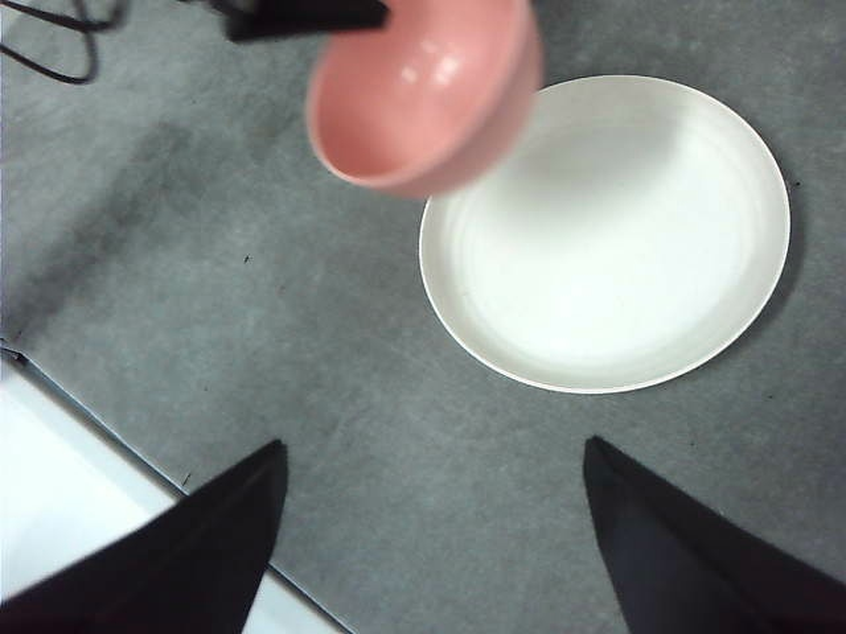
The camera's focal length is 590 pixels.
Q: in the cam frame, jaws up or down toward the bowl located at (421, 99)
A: up
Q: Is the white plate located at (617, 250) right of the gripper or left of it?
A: right
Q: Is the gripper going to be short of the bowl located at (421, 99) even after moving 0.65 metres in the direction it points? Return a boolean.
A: false
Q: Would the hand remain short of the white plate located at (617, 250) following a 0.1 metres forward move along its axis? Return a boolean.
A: true
